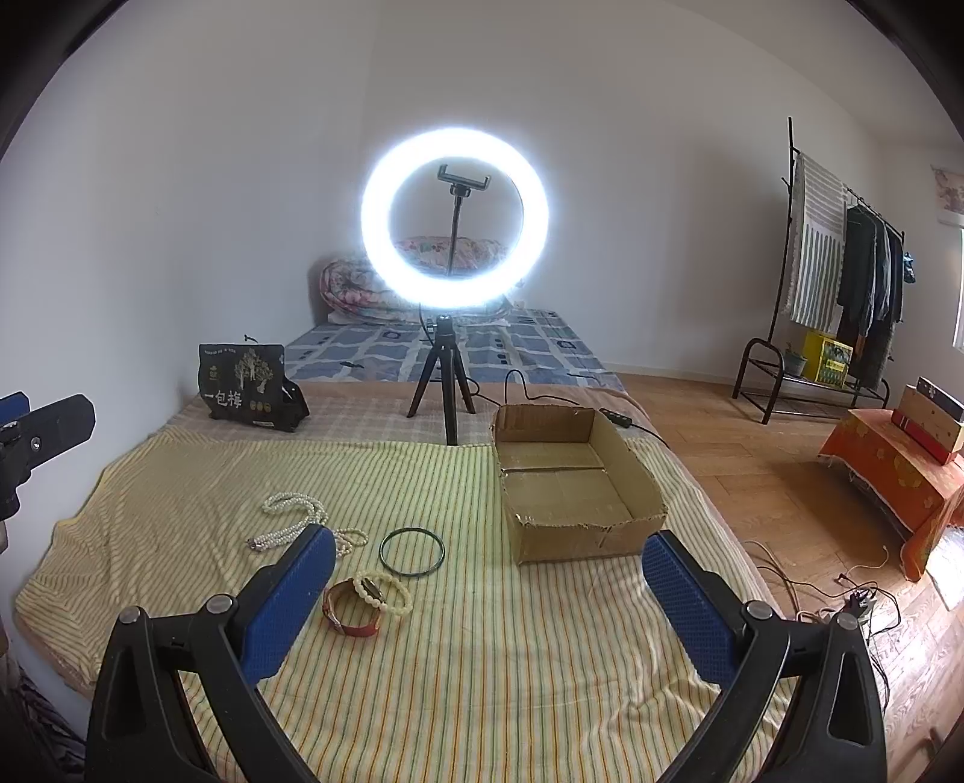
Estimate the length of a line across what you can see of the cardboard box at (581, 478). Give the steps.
Physical size ~ 19.1 cm
Endpoints: (501, 485), (650, 473)
Size in the image = sqrt((650 - 501)**2 + (485 - 473)**2) = 149 px
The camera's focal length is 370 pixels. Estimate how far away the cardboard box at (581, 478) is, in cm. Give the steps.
Depth = focal length * physical size / size in the image = 370 * 19.1 / 149 = 47.4 cm
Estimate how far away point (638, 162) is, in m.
1.413
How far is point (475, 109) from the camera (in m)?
1.306
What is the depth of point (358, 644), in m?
0.266
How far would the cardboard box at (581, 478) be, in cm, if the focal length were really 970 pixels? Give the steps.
Depth = focal length * physical size / size in the image = 970 * 19.1 / 149 = 124.3 cm
